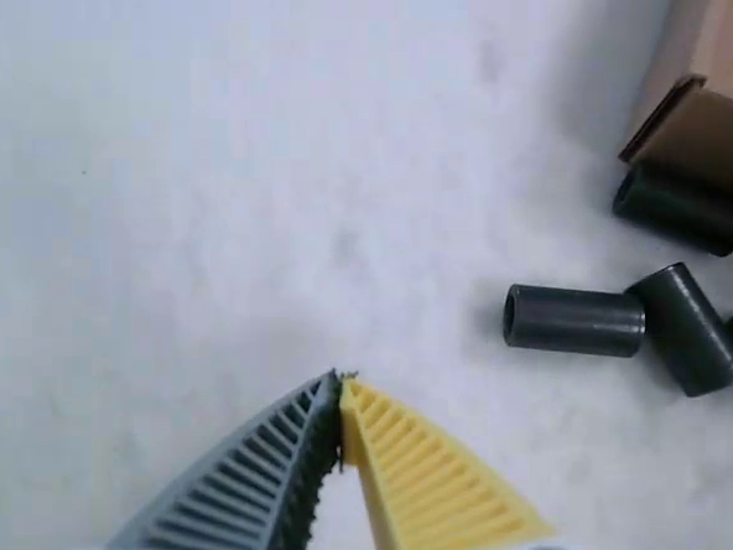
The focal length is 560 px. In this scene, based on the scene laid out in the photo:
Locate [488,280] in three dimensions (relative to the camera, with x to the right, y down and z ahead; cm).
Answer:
(3.7, 0.2, 16.9)

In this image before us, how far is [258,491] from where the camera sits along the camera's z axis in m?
0.093

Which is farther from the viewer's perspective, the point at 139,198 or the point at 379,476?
the point at 139,198

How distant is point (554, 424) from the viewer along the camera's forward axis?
0.512 feet

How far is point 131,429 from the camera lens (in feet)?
0.516

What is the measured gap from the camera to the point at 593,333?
0.149 metres

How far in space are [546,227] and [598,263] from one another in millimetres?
19

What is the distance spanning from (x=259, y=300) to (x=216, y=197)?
0.038 metres

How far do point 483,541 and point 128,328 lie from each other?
4.90 inches

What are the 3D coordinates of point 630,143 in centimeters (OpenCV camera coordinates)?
(8.1, -4.1, 17.3)

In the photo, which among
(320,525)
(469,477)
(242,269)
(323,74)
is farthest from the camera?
(323,74)

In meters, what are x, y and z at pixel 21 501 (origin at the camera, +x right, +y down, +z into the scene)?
(-0.094, 0.061, 0.152)

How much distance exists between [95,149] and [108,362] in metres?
0.072

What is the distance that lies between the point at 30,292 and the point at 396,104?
0.130m

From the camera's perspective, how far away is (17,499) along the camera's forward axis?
0.499 feet

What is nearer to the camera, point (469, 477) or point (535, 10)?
point (469, 477)

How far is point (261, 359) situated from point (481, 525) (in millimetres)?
94

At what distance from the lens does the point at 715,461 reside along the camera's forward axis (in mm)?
152

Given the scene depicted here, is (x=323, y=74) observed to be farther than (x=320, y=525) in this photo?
Yes

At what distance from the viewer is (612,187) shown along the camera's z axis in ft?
0.584

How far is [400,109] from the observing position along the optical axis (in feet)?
0.617

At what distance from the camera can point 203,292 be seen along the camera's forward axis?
0.169 m

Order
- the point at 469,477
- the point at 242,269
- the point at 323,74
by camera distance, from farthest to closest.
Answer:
1. the point at 323,74
2. the point at 242,269
3. the point at 469,477
